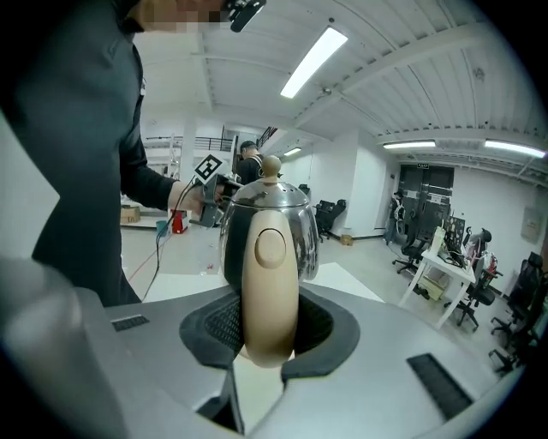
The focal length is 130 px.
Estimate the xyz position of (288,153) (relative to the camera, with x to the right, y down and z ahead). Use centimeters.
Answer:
(69.6, -264.7, 499.1)

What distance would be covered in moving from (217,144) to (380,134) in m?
8.29

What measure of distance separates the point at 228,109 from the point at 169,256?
3.29m

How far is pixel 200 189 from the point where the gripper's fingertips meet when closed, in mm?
251

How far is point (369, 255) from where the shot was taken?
2393 mm

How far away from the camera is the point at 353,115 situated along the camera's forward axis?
2090mm

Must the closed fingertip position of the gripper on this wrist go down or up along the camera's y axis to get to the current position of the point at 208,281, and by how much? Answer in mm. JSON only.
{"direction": "down", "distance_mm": 179}

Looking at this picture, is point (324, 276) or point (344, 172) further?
point (344, 172)

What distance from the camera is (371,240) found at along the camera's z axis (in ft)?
10.90

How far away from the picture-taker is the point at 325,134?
3189mm

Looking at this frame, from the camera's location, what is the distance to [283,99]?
2.07 metres

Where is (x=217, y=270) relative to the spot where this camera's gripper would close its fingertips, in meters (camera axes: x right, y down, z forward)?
(-0.718, 0.647, 1.488)

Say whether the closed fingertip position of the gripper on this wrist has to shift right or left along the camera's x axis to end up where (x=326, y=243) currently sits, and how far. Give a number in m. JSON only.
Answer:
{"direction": "right", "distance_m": 1.347}

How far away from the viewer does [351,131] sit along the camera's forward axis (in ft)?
8.73

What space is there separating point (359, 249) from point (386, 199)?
2178mm

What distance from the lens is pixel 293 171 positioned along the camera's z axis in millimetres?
5558

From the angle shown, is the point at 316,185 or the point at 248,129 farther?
the point at 248,129

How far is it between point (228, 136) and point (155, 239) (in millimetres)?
7609

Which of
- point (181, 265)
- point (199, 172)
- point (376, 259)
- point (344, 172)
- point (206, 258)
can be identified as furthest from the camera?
point (344, 172)

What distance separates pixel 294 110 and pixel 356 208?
282.7cm

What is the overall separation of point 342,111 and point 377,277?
3.27m

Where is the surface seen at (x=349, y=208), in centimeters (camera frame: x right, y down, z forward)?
(193.3, -23.2, 290.1)

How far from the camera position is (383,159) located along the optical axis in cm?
290.9

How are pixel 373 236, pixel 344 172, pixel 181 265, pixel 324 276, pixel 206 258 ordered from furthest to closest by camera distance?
pixel 373 236 > pixel 344 172 > pixel 206 258 > pixel 181 265 > pixel 324 276

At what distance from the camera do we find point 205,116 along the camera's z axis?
2354 millimetres

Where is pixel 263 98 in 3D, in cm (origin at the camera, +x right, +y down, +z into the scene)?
(-16.2, -246.5, 209.6)

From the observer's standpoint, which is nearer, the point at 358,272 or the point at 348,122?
the point at 358,272
